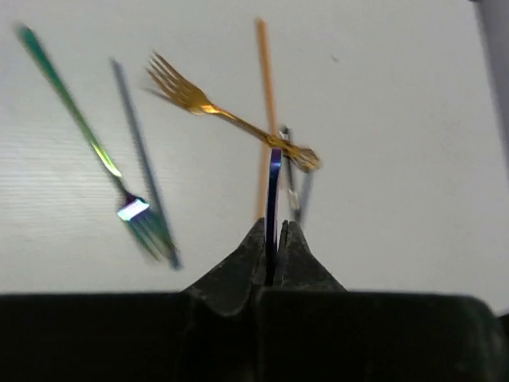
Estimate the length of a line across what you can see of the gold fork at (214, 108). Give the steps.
True size ≈ 19.4 cm
Opposite edges: (149, 68), (312, 170)
Size in the image = √((312 − 149)² + (170 − 68)²) = 192 px
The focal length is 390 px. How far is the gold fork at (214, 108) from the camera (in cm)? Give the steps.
Distance from the camera = focal length × true size / size in the image = 390 × 19.4 / 192 = 39.4 cm
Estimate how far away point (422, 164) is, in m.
0.550
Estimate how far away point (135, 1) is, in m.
0.348
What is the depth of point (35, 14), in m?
0.300
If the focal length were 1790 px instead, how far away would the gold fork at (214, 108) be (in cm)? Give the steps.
Distance from the camera = focal length × true size / size in the image = 1790 × 19.4 / 192 = 180.9 cm
